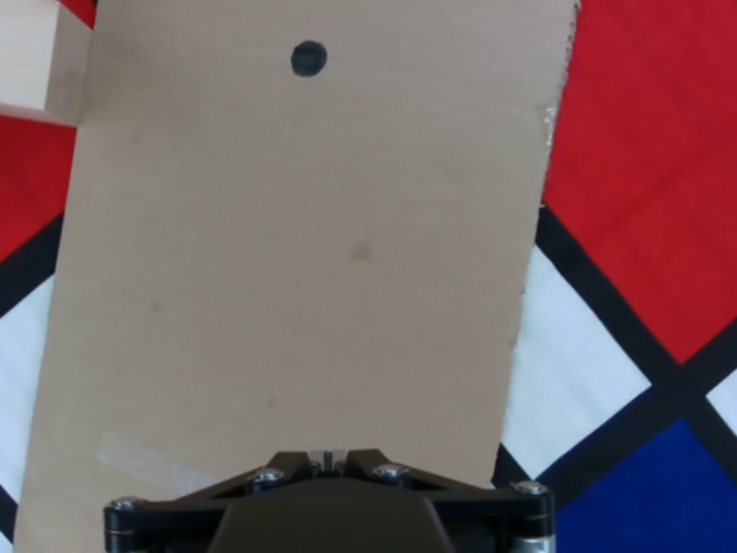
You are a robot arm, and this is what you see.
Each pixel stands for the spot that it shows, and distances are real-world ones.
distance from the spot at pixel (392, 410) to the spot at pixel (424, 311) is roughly 66 millimetres
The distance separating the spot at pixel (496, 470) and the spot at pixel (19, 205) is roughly 344 millimetres.
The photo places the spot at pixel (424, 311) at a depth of 436 millimetres.
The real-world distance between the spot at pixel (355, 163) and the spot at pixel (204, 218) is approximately 100 millimetres.
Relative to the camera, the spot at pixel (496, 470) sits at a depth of 446 millimetres.
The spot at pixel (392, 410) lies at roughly 437 millimetres from the camera.
